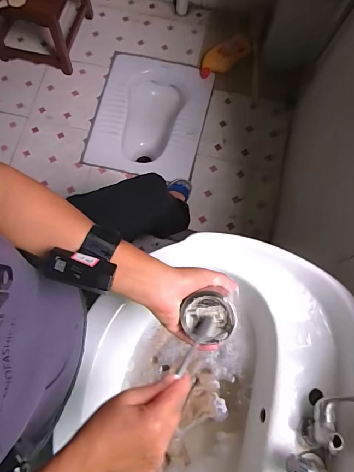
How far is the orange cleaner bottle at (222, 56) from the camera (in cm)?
137.2
